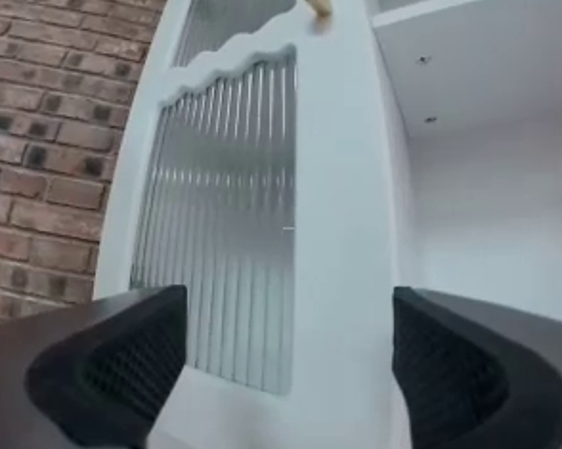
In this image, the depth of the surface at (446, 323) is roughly 7.5cm.
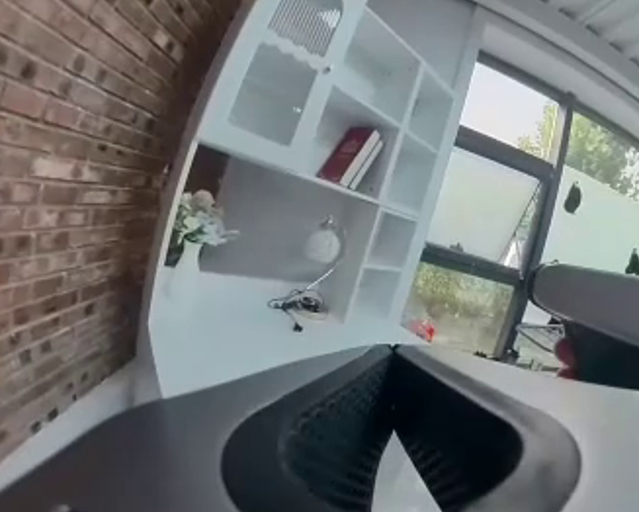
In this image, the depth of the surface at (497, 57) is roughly 157.3cm.
